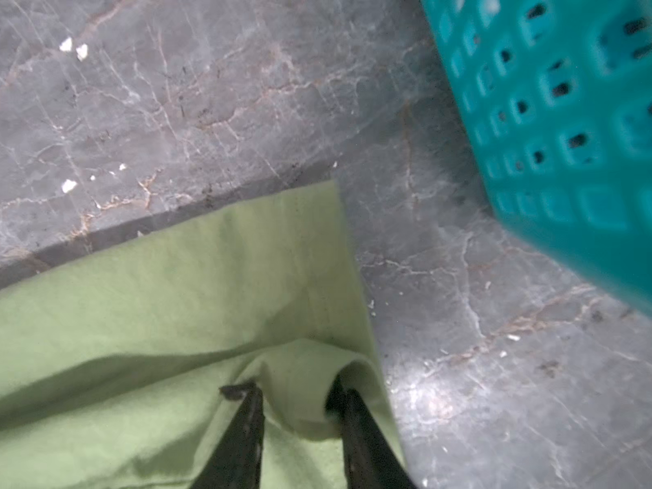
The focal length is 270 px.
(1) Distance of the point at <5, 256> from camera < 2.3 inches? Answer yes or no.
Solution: no
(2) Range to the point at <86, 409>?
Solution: 4.3 inches
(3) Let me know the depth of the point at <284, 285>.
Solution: 4.2 inches
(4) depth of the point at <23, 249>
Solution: 4.4 inches
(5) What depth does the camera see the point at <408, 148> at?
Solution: 4.2 inches
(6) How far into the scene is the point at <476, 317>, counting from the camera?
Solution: 4.4 inches
